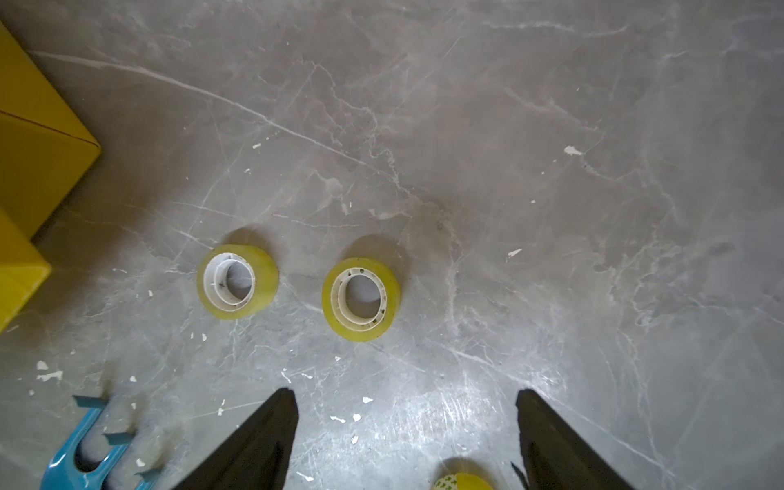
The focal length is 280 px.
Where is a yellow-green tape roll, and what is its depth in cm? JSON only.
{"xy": [230, 307], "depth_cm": 17.9}
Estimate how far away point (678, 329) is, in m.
0.160
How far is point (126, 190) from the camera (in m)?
0.207
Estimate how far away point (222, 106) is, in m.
0.200
